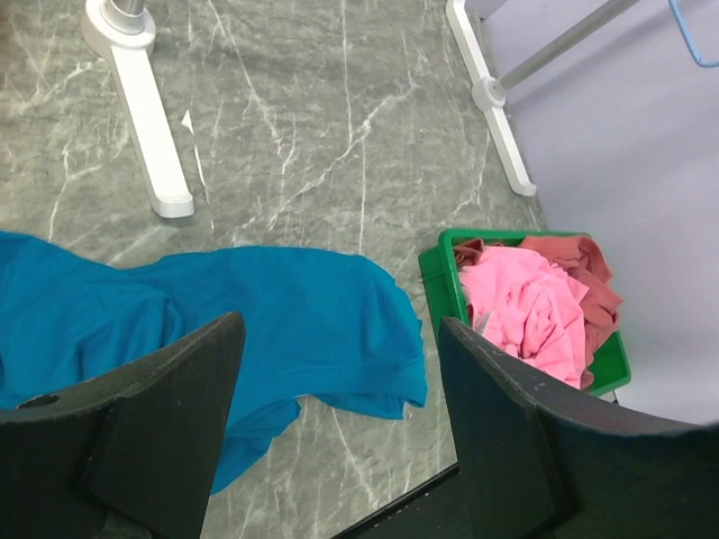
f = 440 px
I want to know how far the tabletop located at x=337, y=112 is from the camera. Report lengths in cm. 54.8 cm
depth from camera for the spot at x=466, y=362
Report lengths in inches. 4.4 in
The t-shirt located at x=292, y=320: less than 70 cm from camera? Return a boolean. true
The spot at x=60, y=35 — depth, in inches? 14.8 in
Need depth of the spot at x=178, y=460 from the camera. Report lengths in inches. 3.8 in
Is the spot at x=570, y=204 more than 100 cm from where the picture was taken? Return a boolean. false
